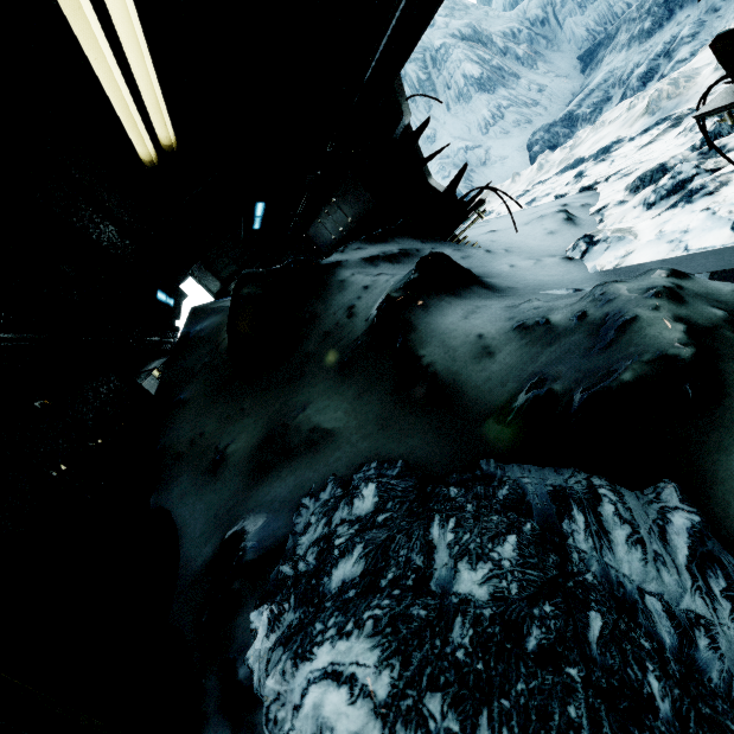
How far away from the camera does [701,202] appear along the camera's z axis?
3.27m

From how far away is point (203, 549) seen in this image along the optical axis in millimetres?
2209

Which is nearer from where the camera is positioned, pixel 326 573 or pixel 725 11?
pixel 326 573

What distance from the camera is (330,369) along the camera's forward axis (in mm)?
2877

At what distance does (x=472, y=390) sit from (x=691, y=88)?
1226 cm

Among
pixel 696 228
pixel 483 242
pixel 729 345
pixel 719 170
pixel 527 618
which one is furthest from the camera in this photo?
pixel 483 242

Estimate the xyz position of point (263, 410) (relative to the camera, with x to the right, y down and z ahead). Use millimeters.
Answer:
(-801, 345, 2946)

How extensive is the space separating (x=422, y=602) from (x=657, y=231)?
4000mm

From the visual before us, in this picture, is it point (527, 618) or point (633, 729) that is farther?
point (527, 618)

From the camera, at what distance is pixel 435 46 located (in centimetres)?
2346

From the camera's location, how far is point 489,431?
1932 mm

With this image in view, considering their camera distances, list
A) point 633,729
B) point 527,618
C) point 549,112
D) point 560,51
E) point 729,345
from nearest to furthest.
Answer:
point 633,729, point 527,618, point 729,345, point 549,112, point 560,51

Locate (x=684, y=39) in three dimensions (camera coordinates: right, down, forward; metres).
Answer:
(12.08, -12.42, 14.48)

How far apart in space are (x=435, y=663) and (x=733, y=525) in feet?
4.14

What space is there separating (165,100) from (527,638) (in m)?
3.62

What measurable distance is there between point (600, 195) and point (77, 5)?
647 cm

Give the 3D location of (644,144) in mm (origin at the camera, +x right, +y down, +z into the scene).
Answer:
(5649, -4528, 7740)

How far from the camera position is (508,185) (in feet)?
55.7

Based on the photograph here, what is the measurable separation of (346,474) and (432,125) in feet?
91.4

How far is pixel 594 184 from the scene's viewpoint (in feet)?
21.1

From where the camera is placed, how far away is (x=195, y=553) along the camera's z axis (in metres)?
2.22

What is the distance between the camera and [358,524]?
51.8 inches

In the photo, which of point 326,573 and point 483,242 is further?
point 483,242
